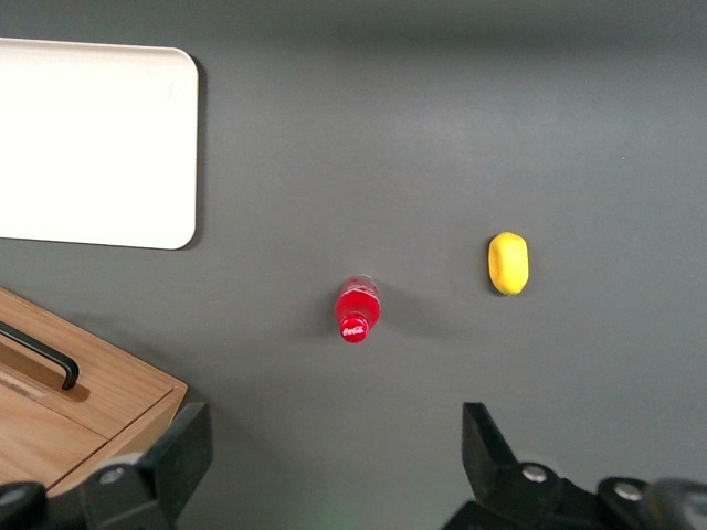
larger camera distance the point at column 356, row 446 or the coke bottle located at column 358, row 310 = The point at column 356, row 446.
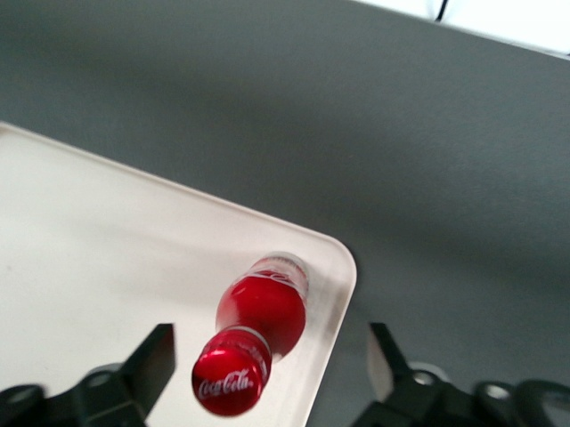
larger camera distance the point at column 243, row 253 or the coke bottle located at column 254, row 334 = The point at column 243, row 253.
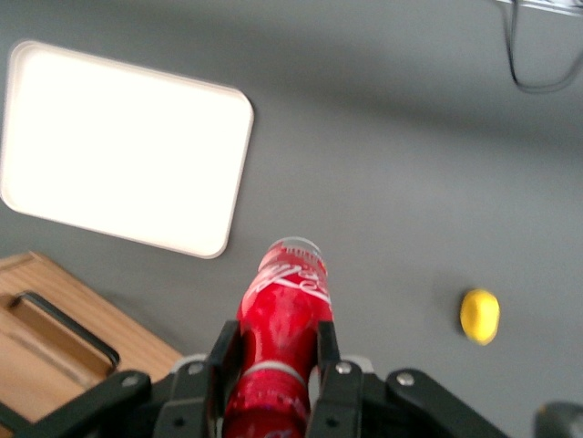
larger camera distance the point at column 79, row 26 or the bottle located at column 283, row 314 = The point at column 79, row 26.
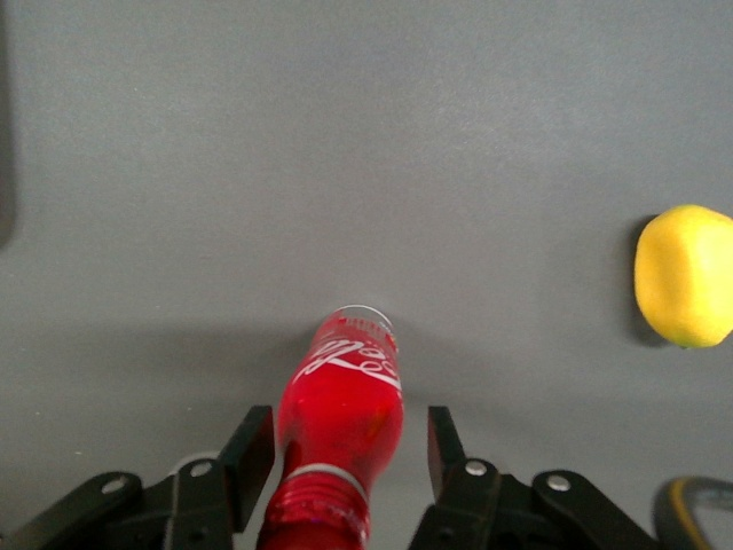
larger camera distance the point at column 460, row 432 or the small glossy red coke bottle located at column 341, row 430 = The point at column 460, row 432.
